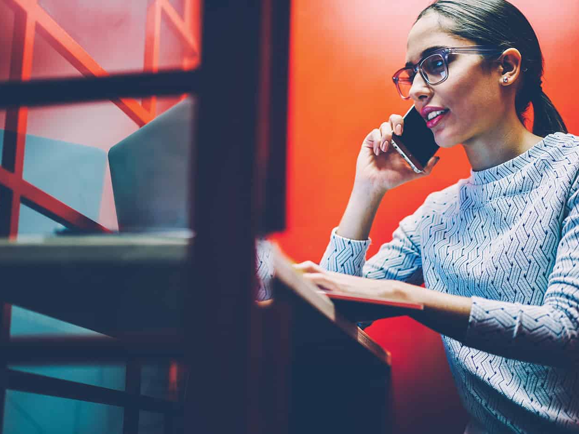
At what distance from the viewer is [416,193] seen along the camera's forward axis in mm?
1531

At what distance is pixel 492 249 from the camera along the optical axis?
3.27 ft

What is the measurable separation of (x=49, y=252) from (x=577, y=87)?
63.7 inches

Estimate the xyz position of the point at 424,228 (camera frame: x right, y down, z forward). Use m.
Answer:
(0.38, 0.03, 1.24)

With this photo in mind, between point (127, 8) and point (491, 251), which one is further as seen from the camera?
point (127, 8)

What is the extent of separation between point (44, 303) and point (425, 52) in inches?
39.8

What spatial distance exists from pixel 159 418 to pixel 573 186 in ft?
5.09

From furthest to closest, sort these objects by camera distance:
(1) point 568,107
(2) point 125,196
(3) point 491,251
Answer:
(1) point 568,107, (2) point 125,196, (3) point 491,251

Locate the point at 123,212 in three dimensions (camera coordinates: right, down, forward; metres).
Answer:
(-0.45, -0.01, 1.21)

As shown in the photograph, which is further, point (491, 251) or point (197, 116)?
point (491, 251)

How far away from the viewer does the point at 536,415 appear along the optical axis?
838 millimetres

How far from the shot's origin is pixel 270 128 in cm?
36

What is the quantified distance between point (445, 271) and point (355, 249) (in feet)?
0.76

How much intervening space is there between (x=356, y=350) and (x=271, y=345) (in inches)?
12.6

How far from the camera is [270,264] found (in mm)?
817

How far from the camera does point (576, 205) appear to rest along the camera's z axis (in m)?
0.87

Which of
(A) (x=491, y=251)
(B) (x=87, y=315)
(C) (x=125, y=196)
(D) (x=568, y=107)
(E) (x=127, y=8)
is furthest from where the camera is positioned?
(E) (x=127, y=8)

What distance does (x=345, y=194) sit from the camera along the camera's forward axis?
1577 mm

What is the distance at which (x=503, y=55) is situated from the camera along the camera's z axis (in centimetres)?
108

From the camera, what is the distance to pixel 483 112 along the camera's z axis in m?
1.08

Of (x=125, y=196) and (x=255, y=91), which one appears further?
(x=125, y=196)

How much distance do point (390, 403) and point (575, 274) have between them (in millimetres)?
622

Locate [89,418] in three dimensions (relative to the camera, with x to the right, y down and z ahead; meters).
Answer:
(-0.64, 0.64, 1.41)
